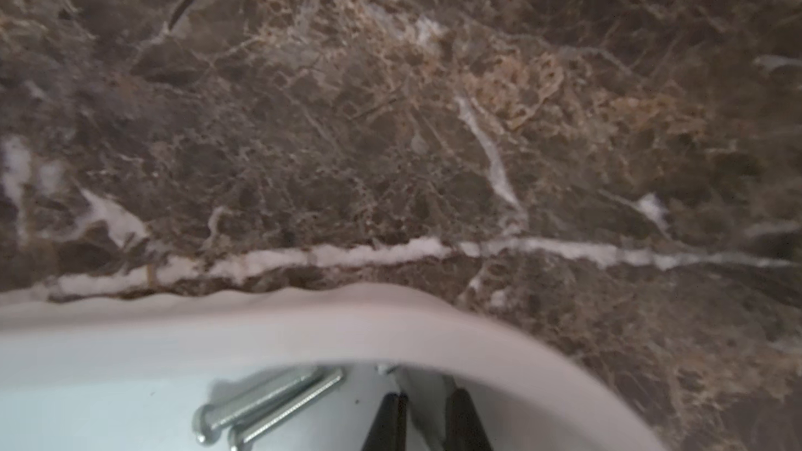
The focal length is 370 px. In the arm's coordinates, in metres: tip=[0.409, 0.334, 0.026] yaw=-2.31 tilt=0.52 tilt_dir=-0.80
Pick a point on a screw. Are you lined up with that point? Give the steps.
Screw: pixel (213, 417)
Going straight down, the gripper lands at: (420, 394)
Error right in the image: about -0.058 m
Error up in the image: about -0.006 m
Image right, in the arm's axes = (cos(yaw), sin(yaw)) = (cos(-2.31), sin(-2.31)) = (-0.674, -0.739)
Image up, in the arm's axes = (-sin(yaw), cos(yaw)) = (0.739, -0.674)
Move = error right * image right + error up * image up = -0.058 * (-0.674, -0.739) + (-0.006) * (0.739, -0.674) = (0.035, 0.047) m
Target = tip + move = (0.409, 0.334) + (0.035, 0.047) = (0.444, 0.381) m
Distance to move = sqrt(0.035^2 + 0.047^2) = 0.059 m
Lined up (within 0.02 m)? 0.059 >= 0.02, so no
